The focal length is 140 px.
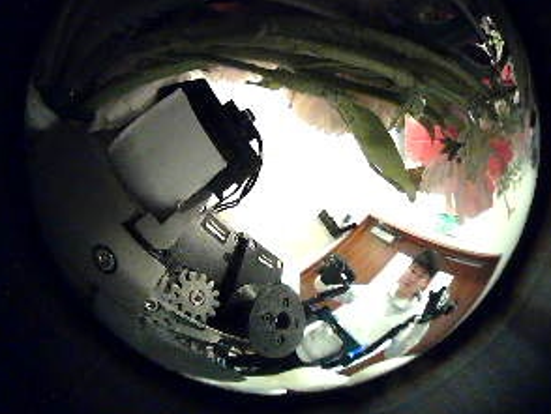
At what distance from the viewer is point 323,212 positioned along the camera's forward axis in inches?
58.29

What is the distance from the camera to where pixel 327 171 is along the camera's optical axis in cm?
135.2

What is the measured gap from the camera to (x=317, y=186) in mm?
1386

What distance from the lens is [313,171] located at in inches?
51.97

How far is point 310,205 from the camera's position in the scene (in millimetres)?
1443

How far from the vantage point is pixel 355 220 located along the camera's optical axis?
65.50 inches

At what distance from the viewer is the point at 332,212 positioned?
153.9cm

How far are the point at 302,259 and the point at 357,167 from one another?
47.00 inches

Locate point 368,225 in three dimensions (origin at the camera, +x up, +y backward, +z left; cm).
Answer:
(-32.1, -161.6, -107.9)

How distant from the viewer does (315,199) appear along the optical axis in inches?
56.42

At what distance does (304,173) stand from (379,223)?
1.038m

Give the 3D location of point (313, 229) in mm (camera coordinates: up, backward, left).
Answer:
(-252, -1562, -393)

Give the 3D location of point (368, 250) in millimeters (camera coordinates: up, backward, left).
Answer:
(-554, -1431, -940)

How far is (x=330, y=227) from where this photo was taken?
61.08 inches
